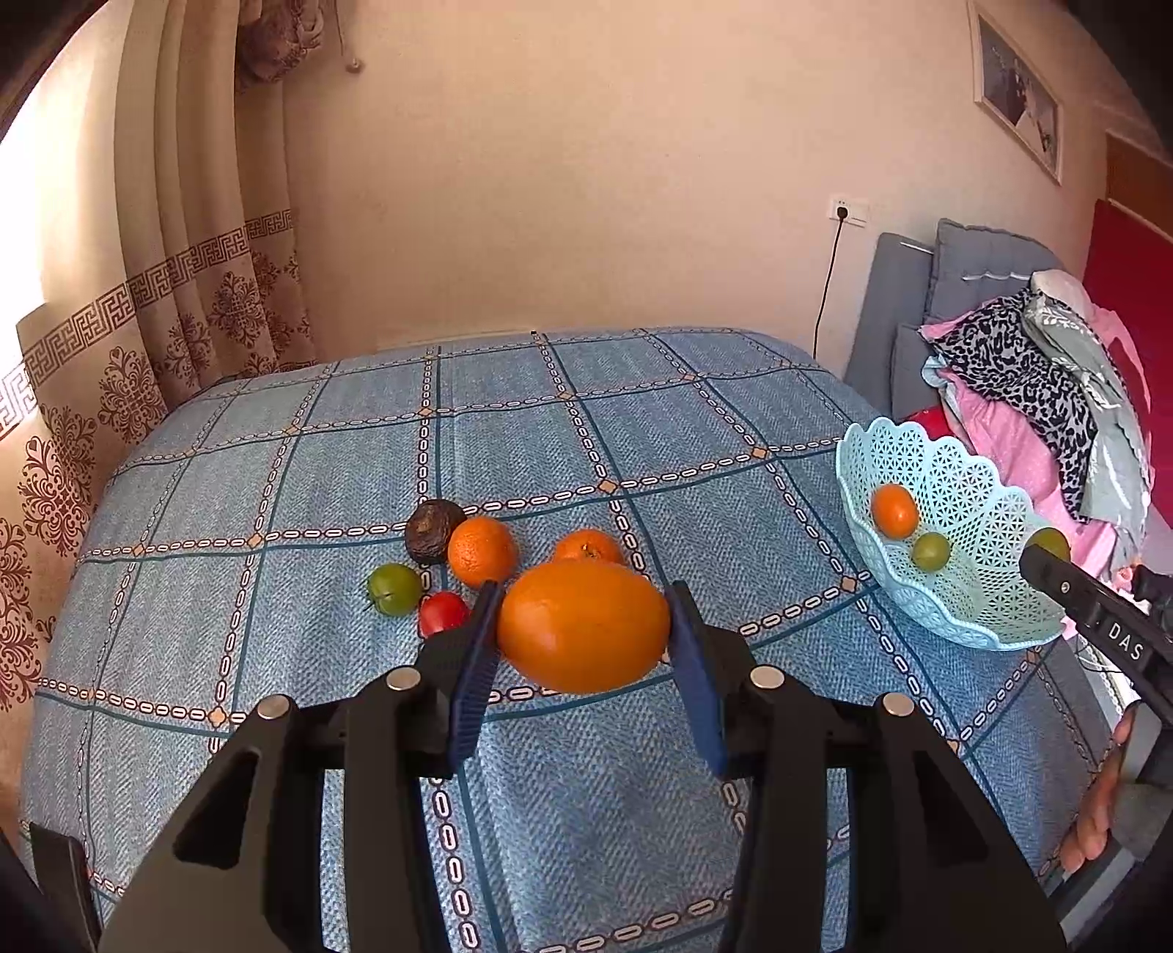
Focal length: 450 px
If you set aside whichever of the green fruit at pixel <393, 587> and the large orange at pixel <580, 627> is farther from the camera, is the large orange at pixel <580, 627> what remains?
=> Yes
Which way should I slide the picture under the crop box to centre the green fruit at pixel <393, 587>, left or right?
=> Right
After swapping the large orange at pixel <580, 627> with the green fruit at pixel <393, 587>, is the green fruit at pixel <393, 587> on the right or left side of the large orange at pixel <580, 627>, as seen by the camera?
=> Right
